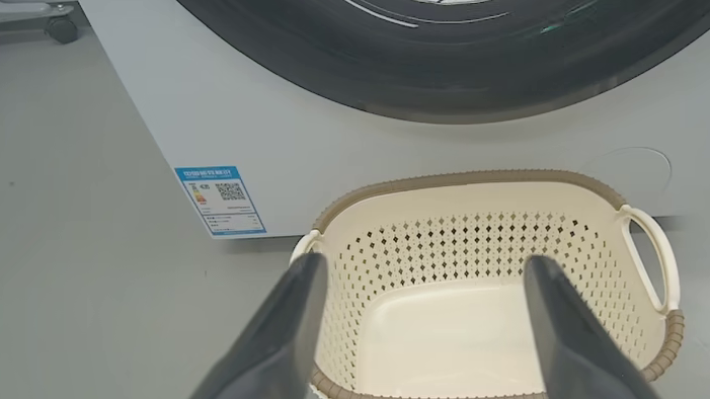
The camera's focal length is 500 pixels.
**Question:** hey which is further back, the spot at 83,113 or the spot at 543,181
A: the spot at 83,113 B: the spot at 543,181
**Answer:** A

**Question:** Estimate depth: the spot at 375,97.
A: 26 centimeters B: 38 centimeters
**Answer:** B

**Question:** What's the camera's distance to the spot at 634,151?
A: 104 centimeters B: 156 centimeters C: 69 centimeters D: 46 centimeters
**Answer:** D

